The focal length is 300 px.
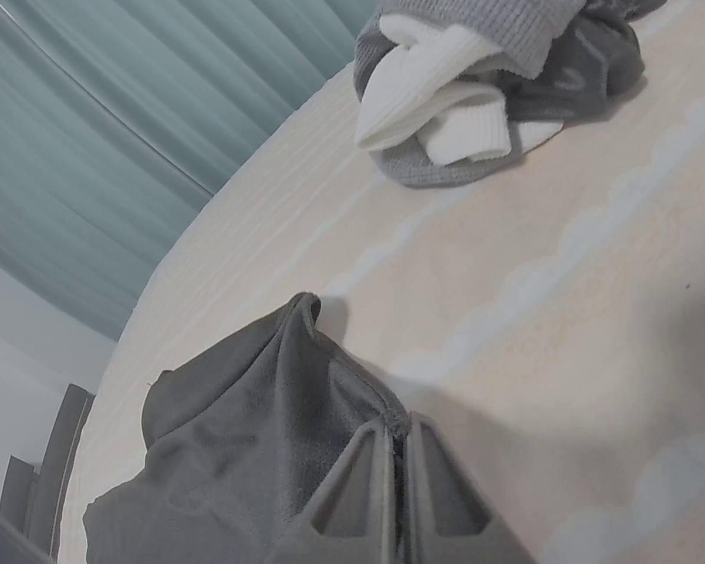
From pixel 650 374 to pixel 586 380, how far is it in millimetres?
18

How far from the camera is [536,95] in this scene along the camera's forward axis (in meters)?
0.109

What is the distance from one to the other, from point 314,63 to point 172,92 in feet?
2.111

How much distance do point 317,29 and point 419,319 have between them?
1365 millimetres

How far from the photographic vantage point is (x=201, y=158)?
4.366ft

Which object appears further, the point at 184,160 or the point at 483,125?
the point at 184,160

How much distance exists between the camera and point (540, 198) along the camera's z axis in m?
0.112

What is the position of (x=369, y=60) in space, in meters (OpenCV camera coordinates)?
(0.010, -0.177, 0.209)

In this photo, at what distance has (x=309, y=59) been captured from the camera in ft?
3.553

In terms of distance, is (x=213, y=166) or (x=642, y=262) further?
(x=213, y=166)

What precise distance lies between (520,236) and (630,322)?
0.181 ft

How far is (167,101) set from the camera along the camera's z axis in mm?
1125

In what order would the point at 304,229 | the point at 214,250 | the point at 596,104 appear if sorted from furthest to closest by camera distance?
the point at 214,250
the point at 304,229
the point at 596,104

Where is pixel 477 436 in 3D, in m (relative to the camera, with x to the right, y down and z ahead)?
(0.038, 0.050, 0.086)

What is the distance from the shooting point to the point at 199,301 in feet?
1.302

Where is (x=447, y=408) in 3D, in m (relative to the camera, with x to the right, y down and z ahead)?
(0.032, 0.044, 0.099)

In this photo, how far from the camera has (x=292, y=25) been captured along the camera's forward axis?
0.983 meters

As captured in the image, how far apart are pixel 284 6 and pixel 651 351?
1.451 m

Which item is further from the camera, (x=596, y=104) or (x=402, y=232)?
(x=402, y=232)

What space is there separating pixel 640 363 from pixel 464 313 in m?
0.064

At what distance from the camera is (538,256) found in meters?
0.101

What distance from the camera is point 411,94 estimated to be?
5.03 inches

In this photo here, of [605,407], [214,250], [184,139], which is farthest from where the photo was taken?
[184,139]
